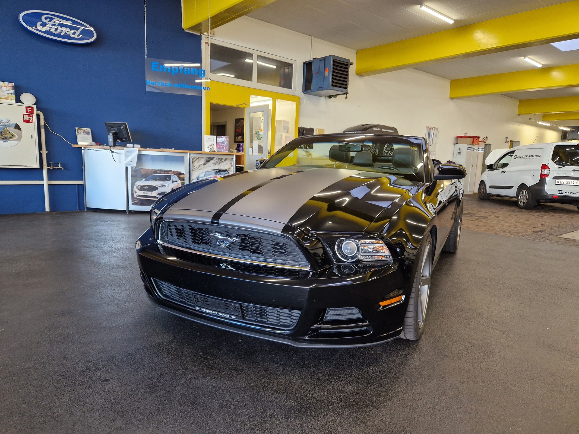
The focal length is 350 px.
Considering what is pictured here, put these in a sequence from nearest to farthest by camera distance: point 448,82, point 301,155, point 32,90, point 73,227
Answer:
point 301,155
point 73,227
point 32,90
point 448,82

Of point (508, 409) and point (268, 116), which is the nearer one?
point (508, 409)

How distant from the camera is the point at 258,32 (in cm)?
774

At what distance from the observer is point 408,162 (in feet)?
8.11

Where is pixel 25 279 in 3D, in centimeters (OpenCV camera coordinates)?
(-196, 46, 263)

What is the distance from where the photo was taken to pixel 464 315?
2.26 meters

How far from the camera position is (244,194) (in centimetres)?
177

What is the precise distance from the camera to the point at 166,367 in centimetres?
159

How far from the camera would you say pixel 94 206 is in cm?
603

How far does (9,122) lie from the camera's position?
5.14 metres

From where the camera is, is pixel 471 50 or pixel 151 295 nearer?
pixel 151 295

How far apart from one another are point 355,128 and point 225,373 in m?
8.53

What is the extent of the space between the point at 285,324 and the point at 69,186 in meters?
5.95

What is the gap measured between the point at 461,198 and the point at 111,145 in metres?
5.22

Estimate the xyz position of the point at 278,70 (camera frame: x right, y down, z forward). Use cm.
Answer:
(-26, -349, 846)

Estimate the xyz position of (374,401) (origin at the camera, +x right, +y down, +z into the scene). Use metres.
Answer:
(0.34, 0.73, 1.42)

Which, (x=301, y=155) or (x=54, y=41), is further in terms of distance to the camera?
(x=54, y=41)

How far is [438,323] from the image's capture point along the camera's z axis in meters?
2.13

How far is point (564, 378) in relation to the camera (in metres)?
1.61

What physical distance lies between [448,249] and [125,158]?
16.1ft

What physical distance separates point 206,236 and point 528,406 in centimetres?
149

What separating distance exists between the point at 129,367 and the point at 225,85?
6741mm

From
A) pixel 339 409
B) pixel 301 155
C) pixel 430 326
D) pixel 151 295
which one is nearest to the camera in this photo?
pixel 339 409
